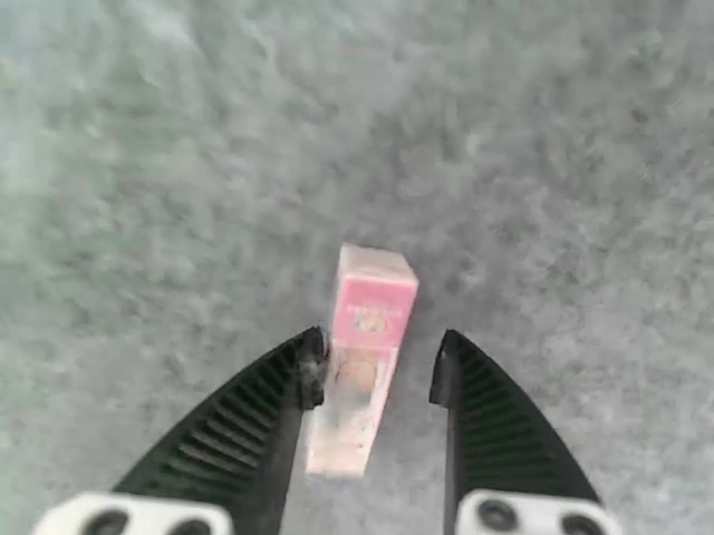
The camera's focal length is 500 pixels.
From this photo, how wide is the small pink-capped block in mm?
Approx. 15mm
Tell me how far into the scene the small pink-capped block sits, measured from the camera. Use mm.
Approx. 102mm
